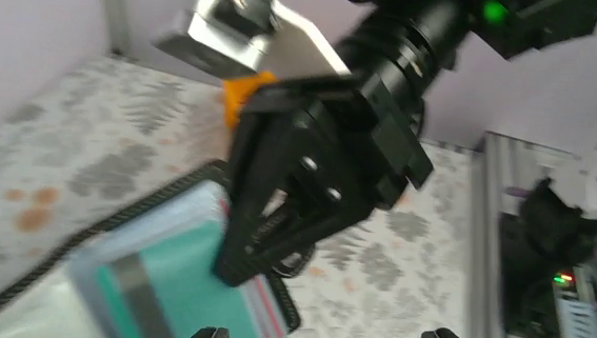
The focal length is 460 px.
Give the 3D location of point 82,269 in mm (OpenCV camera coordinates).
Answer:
(-83, 39, 178)

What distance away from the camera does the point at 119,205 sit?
1.980 feet

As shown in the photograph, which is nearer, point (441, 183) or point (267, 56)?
point (267, 56)

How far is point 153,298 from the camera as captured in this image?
7.43 inches

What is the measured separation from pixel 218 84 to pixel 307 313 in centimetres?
48.9

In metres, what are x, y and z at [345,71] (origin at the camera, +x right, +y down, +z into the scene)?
(0.023, -0.047, 0.220)

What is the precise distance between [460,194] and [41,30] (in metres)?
0.701

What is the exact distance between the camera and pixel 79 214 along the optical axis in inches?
23.09

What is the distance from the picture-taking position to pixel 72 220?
578 mm

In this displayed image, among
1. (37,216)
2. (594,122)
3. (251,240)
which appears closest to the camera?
(251,240)

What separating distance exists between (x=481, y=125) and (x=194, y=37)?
0.734 meters

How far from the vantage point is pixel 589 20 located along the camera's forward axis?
0.791ft

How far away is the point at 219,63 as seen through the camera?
208 mm

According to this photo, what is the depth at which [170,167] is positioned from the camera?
668 mm

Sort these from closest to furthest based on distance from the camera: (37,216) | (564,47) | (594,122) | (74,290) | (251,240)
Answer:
(74,290), (251,240), (37,216), (564,47), (594,122)

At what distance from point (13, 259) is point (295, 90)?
467 millimetres

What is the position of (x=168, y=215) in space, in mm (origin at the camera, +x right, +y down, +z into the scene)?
(-55, 20, 197)

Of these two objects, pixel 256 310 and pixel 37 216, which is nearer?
pixel 256 310

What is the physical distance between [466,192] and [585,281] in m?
0.204

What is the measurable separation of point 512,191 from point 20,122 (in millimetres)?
765

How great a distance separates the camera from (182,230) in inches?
7.79

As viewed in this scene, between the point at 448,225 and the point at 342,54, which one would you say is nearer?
the point at 342,54

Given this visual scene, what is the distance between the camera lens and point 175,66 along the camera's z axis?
0.891m
